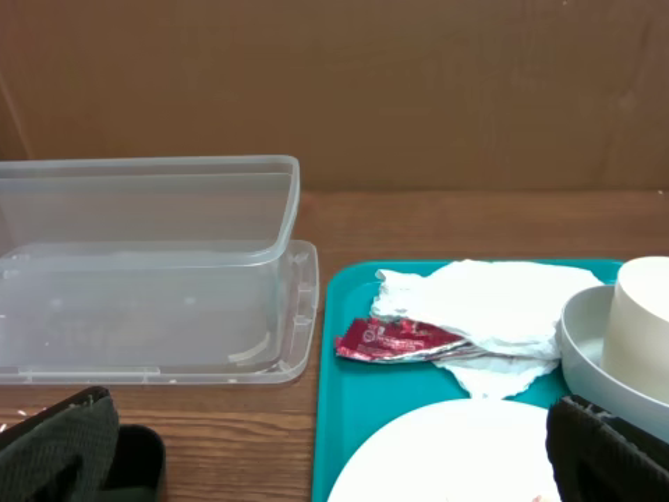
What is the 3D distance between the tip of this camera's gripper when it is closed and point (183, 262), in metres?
0.207

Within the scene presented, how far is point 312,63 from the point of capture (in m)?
0.531

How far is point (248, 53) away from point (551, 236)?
1.304 ft

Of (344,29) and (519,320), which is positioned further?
(344,29)

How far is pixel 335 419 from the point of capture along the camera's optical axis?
0.279m

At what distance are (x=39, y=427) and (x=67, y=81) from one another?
0.612 meters

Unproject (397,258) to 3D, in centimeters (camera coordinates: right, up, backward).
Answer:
(6.3, -0.8, -45.3)

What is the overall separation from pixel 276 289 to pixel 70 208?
0.915 ft

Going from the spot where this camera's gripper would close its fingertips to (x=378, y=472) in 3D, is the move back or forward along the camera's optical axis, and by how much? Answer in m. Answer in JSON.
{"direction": "forward", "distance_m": 0.150}

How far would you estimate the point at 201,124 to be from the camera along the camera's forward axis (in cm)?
57.6

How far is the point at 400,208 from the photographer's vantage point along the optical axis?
0.548 m

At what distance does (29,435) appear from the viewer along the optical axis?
0.070 m

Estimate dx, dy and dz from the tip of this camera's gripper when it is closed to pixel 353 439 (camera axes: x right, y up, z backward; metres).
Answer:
(0.012, -0.080, -0.178)

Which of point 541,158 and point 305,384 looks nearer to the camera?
point 305,384

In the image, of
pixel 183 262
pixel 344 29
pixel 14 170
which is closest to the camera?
pixel 183 262

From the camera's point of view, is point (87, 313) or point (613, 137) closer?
point (87, 313)

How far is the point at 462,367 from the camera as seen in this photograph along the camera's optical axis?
0.315 meters

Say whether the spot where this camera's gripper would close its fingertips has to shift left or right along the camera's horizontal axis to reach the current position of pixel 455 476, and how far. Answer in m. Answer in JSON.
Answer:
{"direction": "right", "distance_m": 0.067}

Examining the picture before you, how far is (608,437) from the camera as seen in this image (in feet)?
0.248

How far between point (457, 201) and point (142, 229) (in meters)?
0.365

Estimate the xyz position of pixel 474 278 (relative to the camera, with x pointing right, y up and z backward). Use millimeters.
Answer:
(121, -24, -392)

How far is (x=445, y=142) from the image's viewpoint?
575mm

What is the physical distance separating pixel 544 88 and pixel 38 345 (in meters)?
0.575

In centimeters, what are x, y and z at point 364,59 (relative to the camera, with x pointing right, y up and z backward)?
(3.5, 22.3, -52.6)

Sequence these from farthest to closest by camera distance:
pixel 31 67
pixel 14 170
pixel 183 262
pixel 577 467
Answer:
1. pixel 31 67
2. pixel 14 170
3. pixel 183 262
4. pixel 577 467

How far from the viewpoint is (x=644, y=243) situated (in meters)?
0.464

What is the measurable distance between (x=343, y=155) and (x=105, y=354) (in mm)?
374
